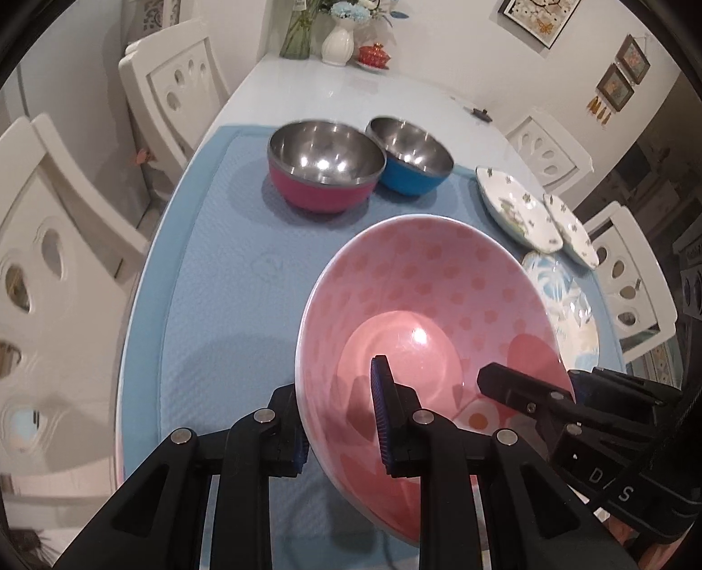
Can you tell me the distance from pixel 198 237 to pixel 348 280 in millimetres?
184

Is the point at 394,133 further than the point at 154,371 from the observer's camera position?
Yes

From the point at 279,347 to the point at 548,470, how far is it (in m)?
0.186

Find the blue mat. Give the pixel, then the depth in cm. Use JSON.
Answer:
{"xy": [221, 271], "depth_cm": 21.5}

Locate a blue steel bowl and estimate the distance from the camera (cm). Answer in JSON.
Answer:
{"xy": [410, 154], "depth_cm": 33.6}

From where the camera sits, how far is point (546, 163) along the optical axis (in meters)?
0.648

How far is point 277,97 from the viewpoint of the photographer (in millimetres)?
422

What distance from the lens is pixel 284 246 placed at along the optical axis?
245mm

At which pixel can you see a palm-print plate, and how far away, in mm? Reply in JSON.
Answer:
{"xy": [563, 302], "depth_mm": 328}

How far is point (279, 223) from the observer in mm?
257

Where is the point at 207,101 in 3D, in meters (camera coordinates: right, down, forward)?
(-0.297, -0.390, 0.432)

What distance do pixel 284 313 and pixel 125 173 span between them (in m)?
1.083

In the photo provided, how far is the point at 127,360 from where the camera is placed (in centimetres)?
15.6

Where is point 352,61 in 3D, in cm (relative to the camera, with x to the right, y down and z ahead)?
(1.1, -69.5, 65.6)

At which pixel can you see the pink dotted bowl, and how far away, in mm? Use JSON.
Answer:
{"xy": [419, 307], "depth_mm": 159}

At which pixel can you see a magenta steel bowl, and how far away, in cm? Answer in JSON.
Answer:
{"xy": [325, 165], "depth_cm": 28.5}

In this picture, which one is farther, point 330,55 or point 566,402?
point 330,55

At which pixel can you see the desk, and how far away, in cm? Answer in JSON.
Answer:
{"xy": [347, 86], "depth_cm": 53.0}

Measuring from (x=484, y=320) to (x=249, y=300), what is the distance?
0.171 metres

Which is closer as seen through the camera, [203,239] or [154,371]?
[154,371]

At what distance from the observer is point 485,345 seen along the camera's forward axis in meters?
0.149

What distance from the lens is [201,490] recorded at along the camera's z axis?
5.4 centimetres

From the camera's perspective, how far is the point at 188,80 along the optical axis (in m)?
0.345
